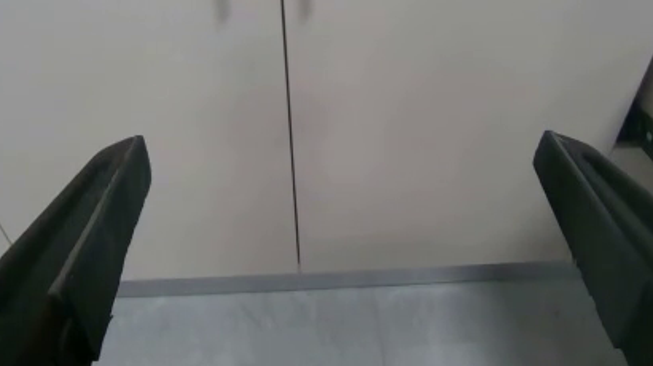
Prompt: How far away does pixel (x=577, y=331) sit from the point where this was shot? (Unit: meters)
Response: 0.818 m

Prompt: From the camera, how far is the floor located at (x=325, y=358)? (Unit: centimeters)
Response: 78.8 cm

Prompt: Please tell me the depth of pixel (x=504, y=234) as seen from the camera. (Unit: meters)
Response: 0.752 m

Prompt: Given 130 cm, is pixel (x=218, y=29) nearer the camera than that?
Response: Yes

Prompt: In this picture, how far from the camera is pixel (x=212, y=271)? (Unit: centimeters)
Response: 75.8 cm

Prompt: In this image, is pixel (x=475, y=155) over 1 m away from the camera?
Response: No

